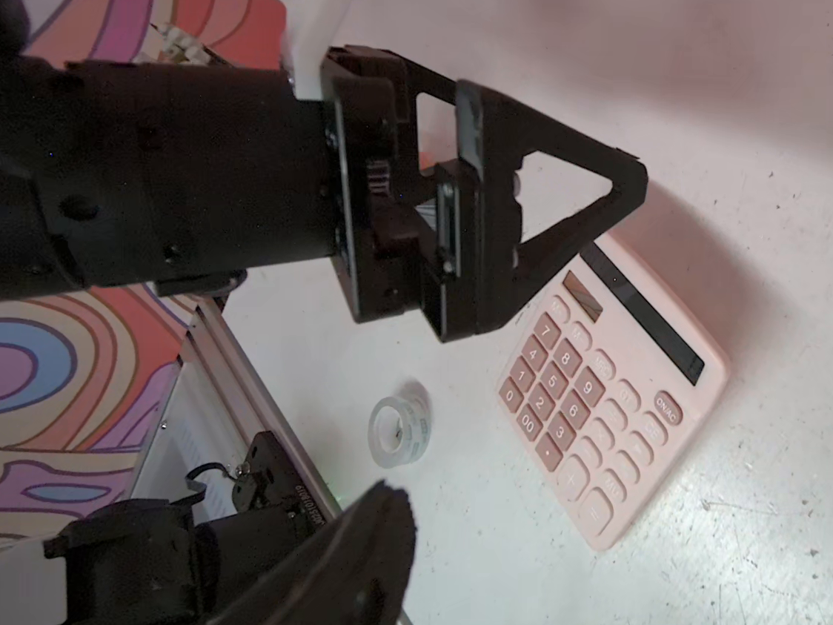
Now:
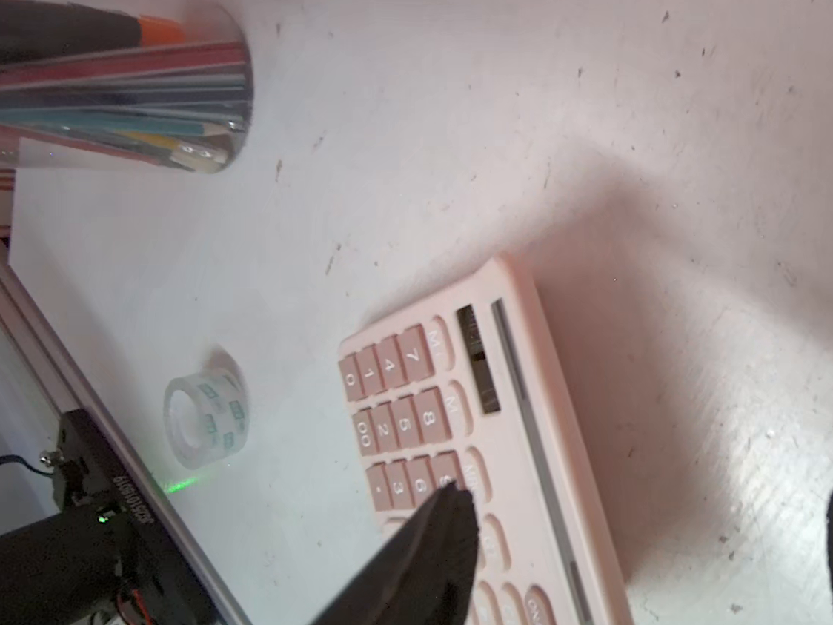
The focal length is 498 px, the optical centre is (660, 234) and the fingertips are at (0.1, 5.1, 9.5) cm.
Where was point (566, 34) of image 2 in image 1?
[707, 182]
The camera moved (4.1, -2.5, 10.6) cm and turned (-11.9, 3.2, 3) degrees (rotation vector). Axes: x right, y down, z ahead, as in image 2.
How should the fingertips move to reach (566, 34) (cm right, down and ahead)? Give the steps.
In image 1: (707, 182)
Lens distortion: small
Corrected for the turn = (707, 182) rotated by (11.9, -3.2, -3) degrees = (675, 72)
Shift in x = 675 - 566 = 109 px
Pixels from centre = 675 - 660 = 15 px
Depth = (focal length * move right - pixels from centre * move ahead) / shift = (498 * 4.1 - 15 * 10.6) / 109 = (2041.8 - 159) / 109 = 1882.8 / 109 = 17.3 cm
Right of the camera ≈ -3.2 cm
Down from the camera ≈ -6.4 cm
From the fingertips = (right, down, depth) - fingertips = (-3.2, -6.4, 17.3) - (0.1, 5.1, 9.5) = (-3.3, -11.5, 7.8) cm
Is that point where the fingertips would close? no
